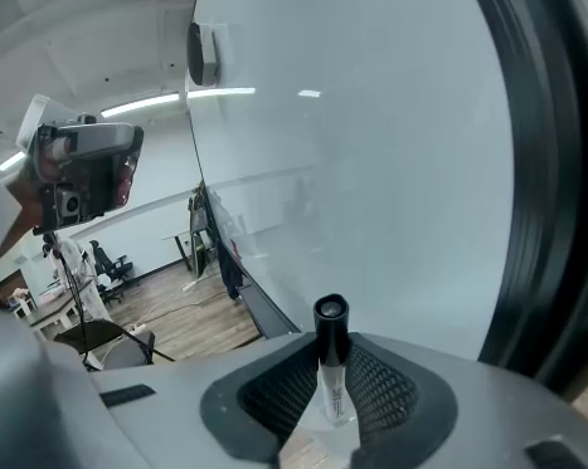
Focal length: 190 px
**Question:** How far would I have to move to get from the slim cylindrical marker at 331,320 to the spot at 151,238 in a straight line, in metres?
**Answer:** 4.532 m

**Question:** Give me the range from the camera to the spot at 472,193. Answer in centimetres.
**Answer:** 4.1 cm

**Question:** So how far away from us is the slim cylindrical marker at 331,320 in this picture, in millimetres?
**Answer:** 88 mm

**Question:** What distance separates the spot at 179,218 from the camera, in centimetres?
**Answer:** 372.0 cm

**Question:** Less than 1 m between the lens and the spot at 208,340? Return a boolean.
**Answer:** false

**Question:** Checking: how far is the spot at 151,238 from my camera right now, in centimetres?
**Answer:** 354.7 cm

